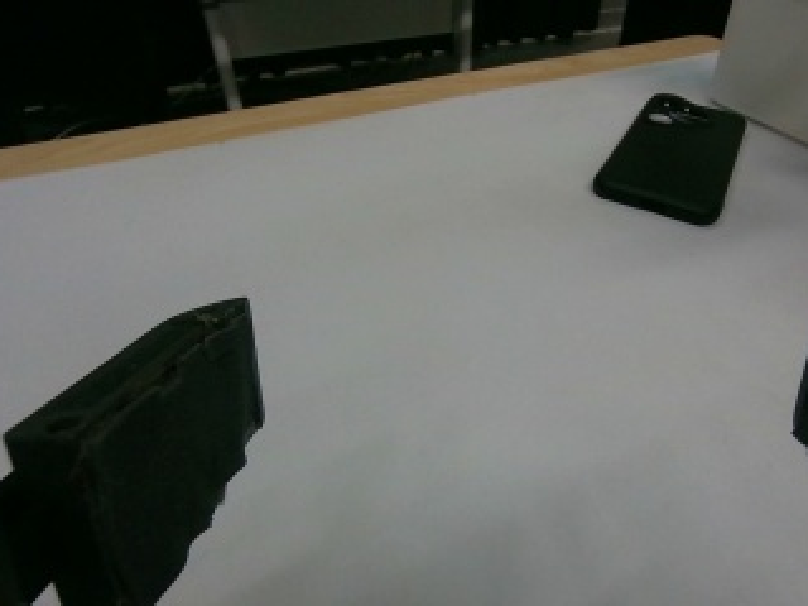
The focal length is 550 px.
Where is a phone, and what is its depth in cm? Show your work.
Location: (675, 160)
Opposite edges: (621, 141), (730, 173)
Span in the image = √((730 − 621)² + (173 − 141)²) = 114 px
Physical span ≈ 7.2 cm
Depth = focal length × physical span / span in the image = 550 × 7.2 / 114 = 34.7 cm
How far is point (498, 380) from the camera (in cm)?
22.4
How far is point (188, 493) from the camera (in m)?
0.071
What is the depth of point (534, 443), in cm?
20.2
